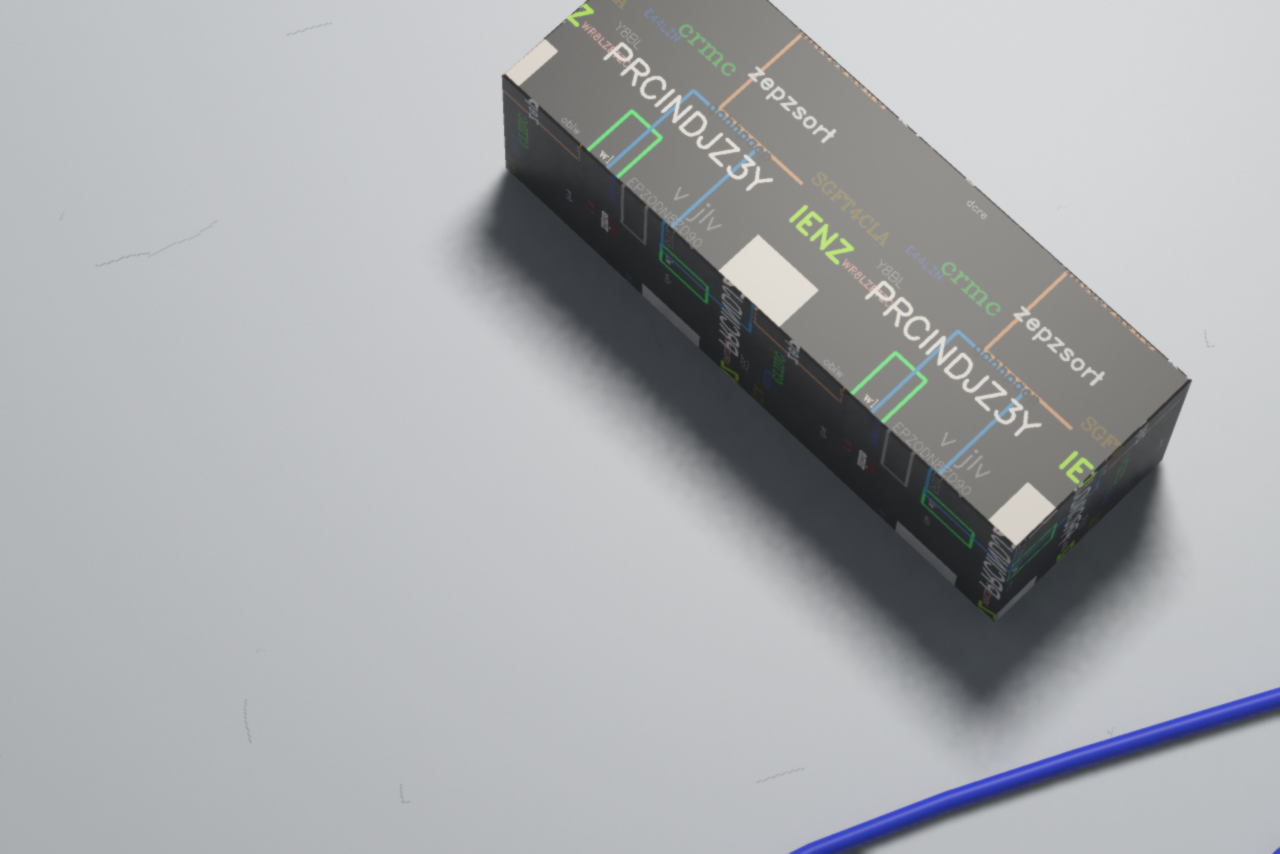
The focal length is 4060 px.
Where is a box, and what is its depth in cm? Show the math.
Pixel: (844, 279)
Edge pixels: (571, 15), (1106, 513)
Apparent size = √((1106 - 571)² + (513 - 15)²) = 731 px
True size ≈ 21.3 cm
Distance from the camera = focal length · true size / apparent size = 4060 · 21.3 / 731 = 118.3 cm
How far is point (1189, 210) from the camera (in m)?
1.233
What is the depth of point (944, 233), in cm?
115.8
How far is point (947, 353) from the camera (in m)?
1.145
